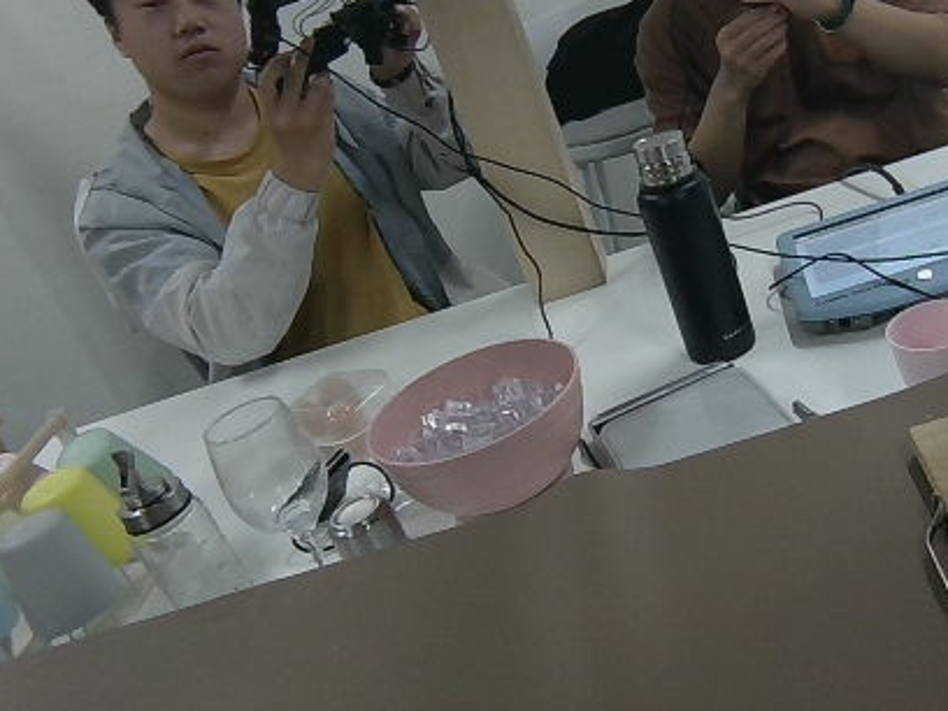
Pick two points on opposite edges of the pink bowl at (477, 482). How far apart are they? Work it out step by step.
Actual span ≈ 17.0 cm
Opposite edges: (387, 470), (581, 393)
Span in pixels = √((581 - 387)² + (470 - 393)²) = 209 px
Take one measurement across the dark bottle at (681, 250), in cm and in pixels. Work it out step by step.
Actual span ≈ 6.5 cm
Opposite edges: (656, 258), (723, 237)
Span in pixels = √((723 - 656)² + (258 - 237)²) = 70 px
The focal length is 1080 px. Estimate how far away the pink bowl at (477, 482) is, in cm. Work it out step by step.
Depth = focal length · actual span / span in pixels = 1080 · 17.0 / 209 = 87.8 cm
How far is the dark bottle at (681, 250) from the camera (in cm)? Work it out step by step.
Depth = focal length · actual span / span in pixels = 1080 · 6.5 / 70 = 100.3 cm
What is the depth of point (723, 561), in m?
0.629
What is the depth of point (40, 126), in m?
2.467
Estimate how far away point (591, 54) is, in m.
2.119
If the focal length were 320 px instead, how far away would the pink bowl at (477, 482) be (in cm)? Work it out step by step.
Depth = focal length · actual span / span in pixels = 320 · 17.0 / 209 = 26.0 cm
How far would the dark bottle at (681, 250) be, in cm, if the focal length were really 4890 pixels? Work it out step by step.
Depth = focal length · actual span / span in pixels = 4890 · 6.5 / 70 = 454.1 cm
